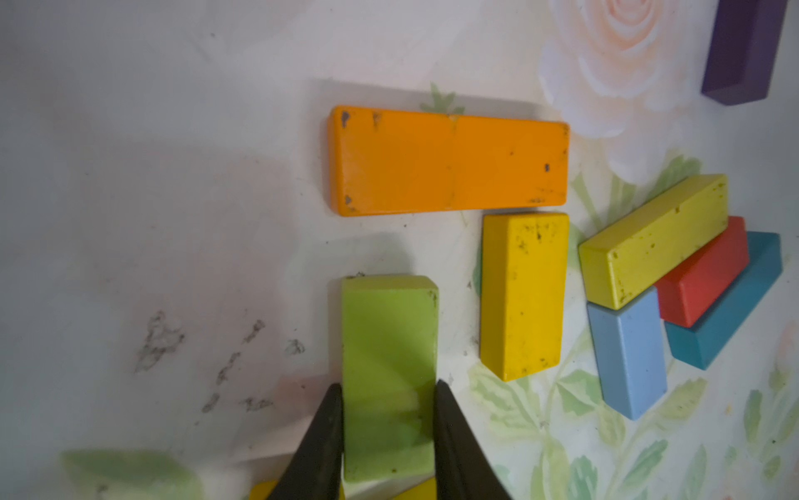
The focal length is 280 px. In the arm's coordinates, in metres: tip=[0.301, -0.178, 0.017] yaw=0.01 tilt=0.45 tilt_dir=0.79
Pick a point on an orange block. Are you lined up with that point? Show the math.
Orange block: pixel (447, 161)
Going straight down, the gripper lands at: (391, 400)
Gap right in the image ≈ 0.018 m
Gap up in the image ≈ 0.075 m
Image right, in the arm's axes = (cos(yaw), sin(yaw)) = (cos(0.01), sin(0.01)) = (1.000, 0.010)
Image up, in the arm's axes = (-sin(yaw), cos(yaw)) = (-0.010, 1.000)
Move = gap right × image right + gap up × image up = 0.018 × (1.000, 0.010) + 0.075 × (-0.010, 1.000) = (0.017, 0.075) m
Target = tip + move = (0.301, -0.178) + (0.017, 0.075) = (0.318, -0.103) m
Length of the move = √(0.017² + 0.075²) = 0.077 m
Lined up (within 0.02 m)? 0.077 ≥ 0.02, so no
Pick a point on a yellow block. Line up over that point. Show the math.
Yellow block: pixel (523, 295)
Going straight down, the gripper lands at: (391, 400)
Gap right in the image ≈ 0.051 m
Gap up in the image ≈ 0.030 m
Image right, in the arm's axes = (cos(yaw), sin(yaw)) = (cos(0.01), sin(0.01)) = (1.000, 0.010)
Image up, in the arm's axes = (-sin(yaw), cos(yaw)) = (-0.010, 1.000)
Move = gap right × image right + gap up × image up = 0.051 × (1.000, 0.010) + 0.030 × (-0.010, 1.000) = (0.051, 0.031) m
Target = tip + move = (0.301, -0.178) + (0.051, 0.031) = (0.352, -0.147) m
Length of the move = √(0.051² + 0.031²) = 0.060 m
Lined up before moving (within 0.02 m)? 0.060 ≥ 0.02, so no
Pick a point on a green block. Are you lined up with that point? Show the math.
Green block: pixel (390, 346)
Going straight down, the gripper lands at: (391, 400)
Gap right in the image ≈ -0.003 m
Gap up in the image ≈ 0.023 m
Image right, in the arm's axes = (cos(yaw), sin(yaw)) = (cos(0.01), sin(0.01)) = (1.000, 0.010)
Image up, in the arm's axes = (-sin(yaw), cos(yaw)) = (-0.010, 1.000)
Move = gap right × image right + gap up × image up = -0.003 × (1.000, 0.010) + 0.023 × (-0.010, 1.000) = (-0.003, 0.023) m
Target = tip + move = (0.301, -0.178) + (-0.003, 0.023) = (0.298, -0.155) m
Length of the move = √((-0.003)² + 0.023²) = 0.023 m
Lined up (within 0.02 m)? 0.023 ≥ 0.02, so no
